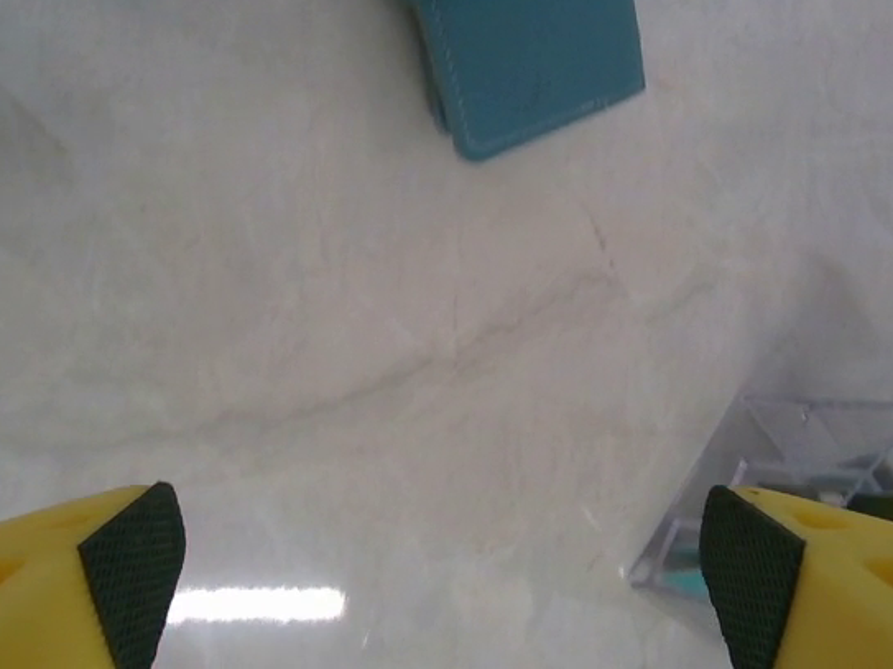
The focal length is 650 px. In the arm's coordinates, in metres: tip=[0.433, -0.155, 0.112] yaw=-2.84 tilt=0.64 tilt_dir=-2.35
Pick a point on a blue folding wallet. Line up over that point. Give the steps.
Blue folding wallet: at (528, 12)
Going straight down, the gripper lands at: (250, 365)
Offset right in the picture ≈ 0.066 m
Offset up in the picture ≈ 0.088 m
Picture right, in the arm's axes = (cos(yaw), sin(yaw)) = (cos(-2.84), sin(-2.84)) = (-0.955, -0.297)
Picture up, in the arm's axes = (-sin(yaw), cos(yaw)) = (0.297, -0.955)
Move = offset right × picture right + offset up × picture up = 0.066 × (-0.955, -0.297) + 0.088 × (0.297, -0.955) = (-0.037, -0.104) m
New position = tip + move = (0.433, -0.155) + (-0.037, -0.104) = (0.396, -0.259) m
Distance to move = √((-0.037)² + (-0.104)²) = 0.110 m
Already lined up (within 0.02 m)? 0.110 ≥ 0.02, so no
